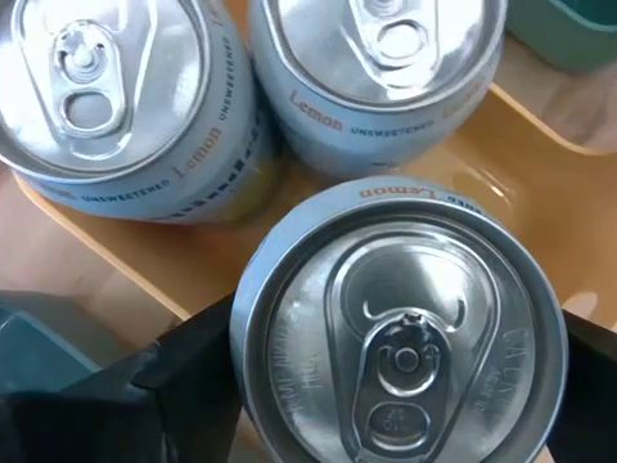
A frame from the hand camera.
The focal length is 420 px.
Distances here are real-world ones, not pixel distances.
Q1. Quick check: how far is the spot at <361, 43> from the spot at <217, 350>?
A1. 73 mm

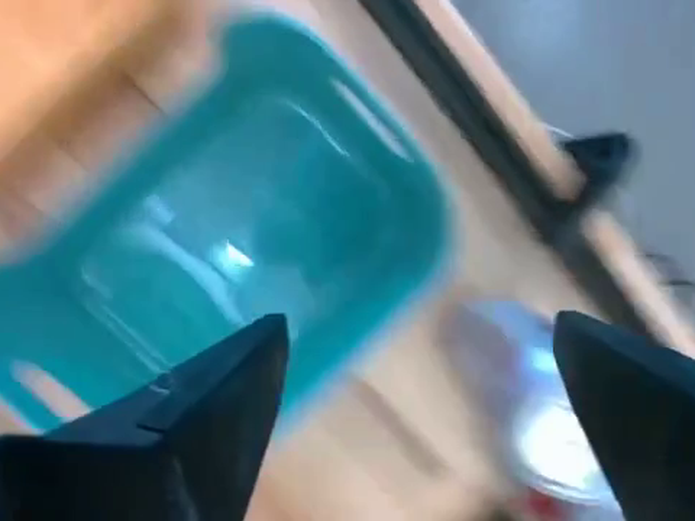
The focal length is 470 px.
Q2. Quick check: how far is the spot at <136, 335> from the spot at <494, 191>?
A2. 235 mm

